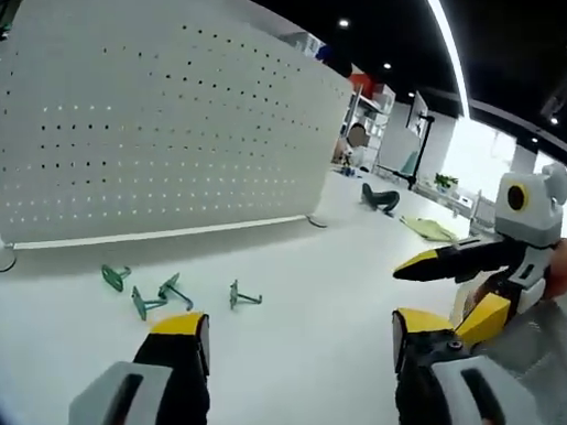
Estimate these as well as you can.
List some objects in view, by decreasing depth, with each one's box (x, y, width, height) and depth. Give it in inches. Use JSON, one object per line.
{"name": "green potted plant", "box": [435, 173, 23, 21], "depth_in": 132.4}
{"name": "green cloth", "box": [400, 216, 58, 26], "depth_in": 31.8}
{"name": "green hook", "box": [230, 280, 32, 29], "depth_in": 10.6}
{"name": "green hook", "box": [159, 273, 35, 39], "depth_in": 9.8}
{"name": "green hook", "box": [101, 264, 30, 28], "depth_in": 8.1}
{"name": "green hook", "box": [131, 286, 36, 36], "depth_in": 7.7}

